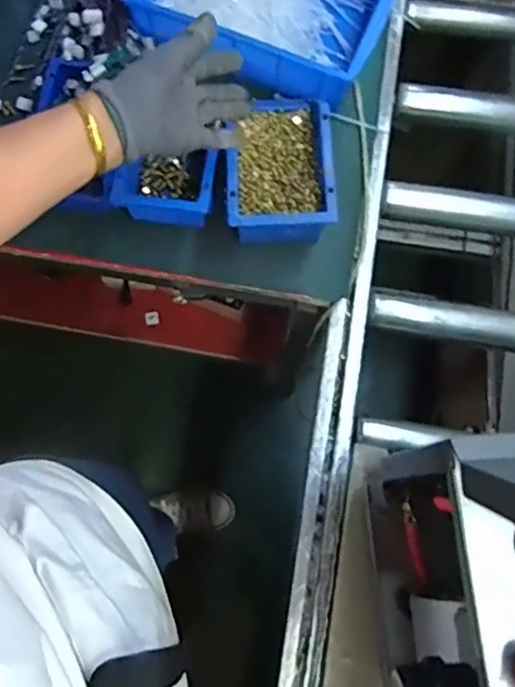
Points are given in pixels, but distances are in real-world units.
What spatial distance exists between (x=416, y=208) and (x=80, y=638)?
609 millimetres

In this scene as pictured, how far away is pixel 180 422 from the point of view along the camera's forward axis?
1.39 m

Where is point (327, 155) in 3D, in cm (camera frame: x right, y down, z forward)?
(7.6, -20.5, 65.6)

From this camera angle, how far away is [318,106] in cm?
67.1

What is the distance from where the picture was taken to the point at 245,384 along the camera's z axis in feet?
4.53

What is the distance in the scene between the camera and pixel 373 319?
0.74 metres

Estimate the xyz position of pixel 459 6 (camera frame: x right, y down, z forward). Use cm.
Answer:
(27.7, -46.5, 82.1)

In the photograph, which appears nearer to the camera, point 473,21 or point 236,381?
point 473,21

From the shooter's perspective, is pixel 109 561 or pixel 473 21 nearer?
pixel 109 561

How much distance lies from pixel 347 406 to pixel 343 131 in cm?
33.9

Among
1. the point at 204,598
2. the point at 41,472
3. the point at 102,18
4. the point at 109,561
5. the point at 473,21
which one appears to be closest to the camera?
the point at 109,561

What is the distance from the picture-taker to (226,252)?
2.309ft

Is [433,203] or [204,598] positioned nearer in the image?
[433,203]

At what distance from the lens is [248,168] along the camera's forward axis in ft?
2.20

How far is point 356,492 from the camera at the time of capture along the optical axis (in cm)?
67.3

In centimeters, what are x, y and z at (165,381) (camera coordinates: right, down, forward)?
(-21.0, 8.3, 138.8)

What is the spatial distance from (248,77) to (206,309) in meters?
0.47

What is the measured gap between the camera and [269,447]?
1.38 metres

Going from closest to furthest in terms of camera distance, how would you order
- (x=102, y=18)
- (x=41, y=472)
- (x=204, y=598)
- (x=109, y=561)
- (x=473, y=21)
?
(x=109, y=561)
(x=41, y=472)
(x=102, y=18)
(x=473, y=21)
(x=204, y=598)

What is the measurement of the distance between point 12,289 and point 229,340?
41.3 cm

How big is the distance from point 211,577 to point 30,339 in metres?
0.64

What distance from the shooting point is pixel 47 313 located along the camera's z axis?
111.9 cm

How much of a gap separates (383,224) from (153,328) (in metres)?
0.45
